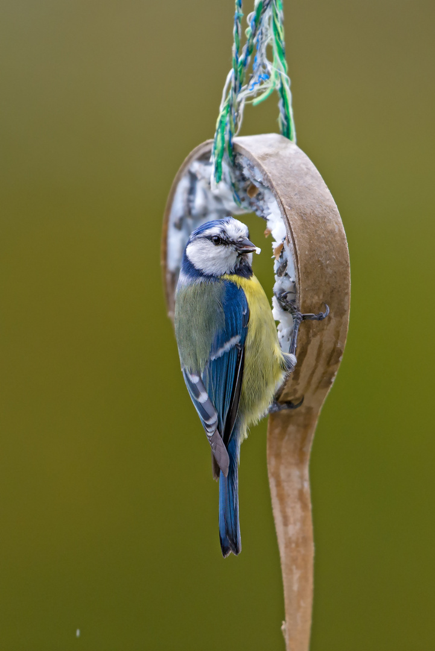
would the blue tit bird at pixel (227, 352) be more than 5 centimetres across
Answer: no
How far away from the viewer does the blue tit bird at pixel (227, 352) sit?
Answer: 29.2 centimetres
